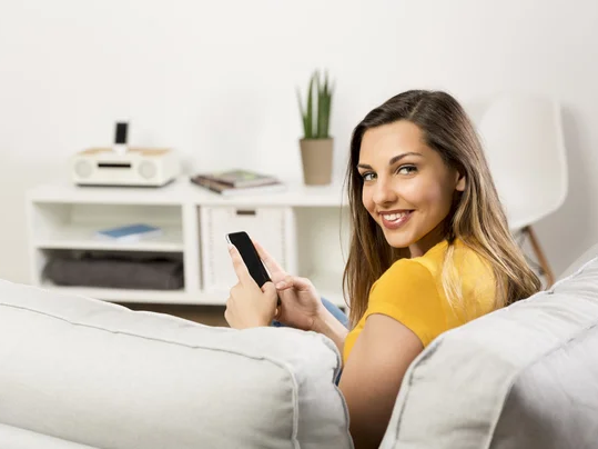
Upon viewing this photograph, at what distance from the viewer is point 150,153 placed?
382 centimetres

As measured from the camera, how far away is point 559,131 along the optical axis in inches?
142

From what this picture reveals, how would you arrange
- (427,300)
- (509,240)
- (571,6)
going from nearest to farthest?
(427,300) → (509,240) → (571,6)

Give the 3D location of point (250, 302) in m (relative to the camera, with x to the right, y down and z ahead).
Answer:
(-0.08, 0.13, 1.57)

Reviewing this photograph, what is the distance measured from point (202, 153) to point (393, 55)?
3.06 ft

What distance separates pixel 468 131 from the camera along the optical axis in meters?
1.57

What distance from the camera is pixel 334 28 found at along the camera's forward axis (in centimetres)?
385

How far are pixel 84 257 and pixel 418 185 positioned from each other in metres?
2.79

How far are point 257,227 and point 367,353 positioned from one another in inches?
102

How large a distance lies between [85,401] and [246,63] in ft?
10.2

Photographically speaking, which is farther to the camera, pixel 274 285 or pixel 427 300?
pixel 274 285

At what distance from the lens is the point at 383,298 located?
1.16 meters

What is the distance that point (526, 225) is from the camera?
3469mm

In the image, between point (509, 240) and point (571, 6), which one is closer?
point (509, 240)

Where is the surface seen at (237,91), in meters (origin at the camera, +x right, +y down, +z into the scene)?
(-0.26, -0.57, 3.97)

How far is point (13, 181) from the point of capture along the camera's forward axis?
14.1ft

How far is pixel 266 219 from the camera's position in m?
3.65

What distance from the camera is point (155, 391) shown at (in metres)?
0.90

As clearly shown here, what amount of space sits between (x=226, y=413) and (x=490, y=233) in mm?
741

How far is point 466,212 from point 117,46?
2850 millimetres

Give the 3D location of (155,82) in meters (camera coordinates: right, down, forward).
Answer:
(-0.62, -0.61, 4.03)

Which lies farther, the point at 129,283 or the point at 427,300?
the point at 129,283

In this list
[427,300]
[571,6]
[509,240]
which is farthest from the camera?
[571,6]
